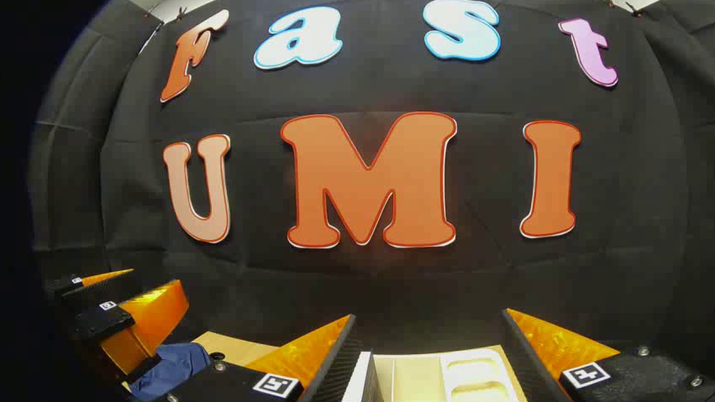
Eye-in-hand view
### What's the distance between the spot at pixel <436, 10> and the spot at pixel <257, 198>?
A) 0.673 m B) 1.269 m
A

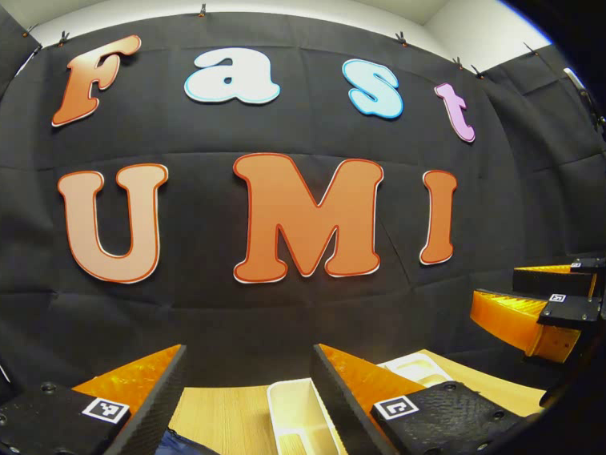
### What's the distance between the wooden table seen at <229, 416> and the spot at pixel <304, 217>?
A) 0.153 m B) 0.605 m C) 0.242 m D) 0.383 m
B

